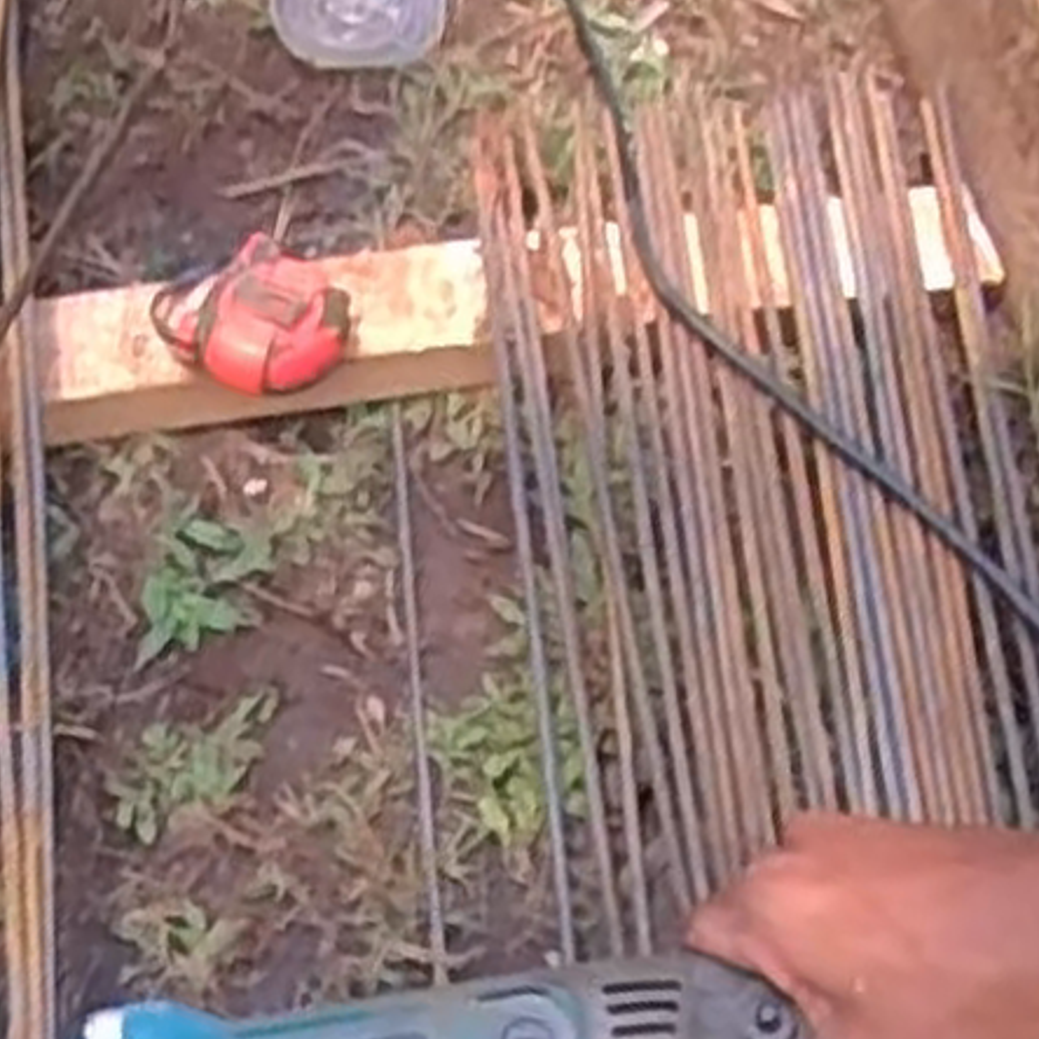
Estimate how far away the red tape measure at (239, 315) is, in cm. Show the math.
Edge pixels: (197, 273), (311, 386)
True size ≈ 6.7 cm
Apparent size = √((311 − 197)² + (386 − 273)²) = 161 px
Focal length ≈ 1730 px
Distance from the camera = focal length × true size / apparent size = 1730 × 6.7 / 161 = 72.0 cm
